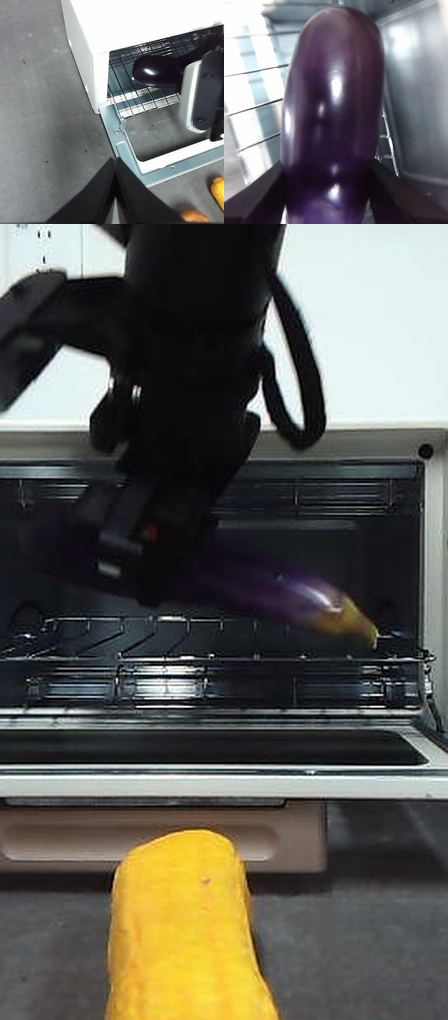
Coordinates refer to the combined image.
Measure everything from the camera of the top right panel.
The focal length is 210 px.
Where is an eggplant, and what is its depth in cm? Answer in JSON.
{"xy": [332, 116], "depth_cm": 7.9}
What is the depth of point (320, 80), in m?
0.077
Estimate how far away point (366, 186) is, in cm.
9.9
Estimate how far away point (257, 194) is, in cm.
7.9
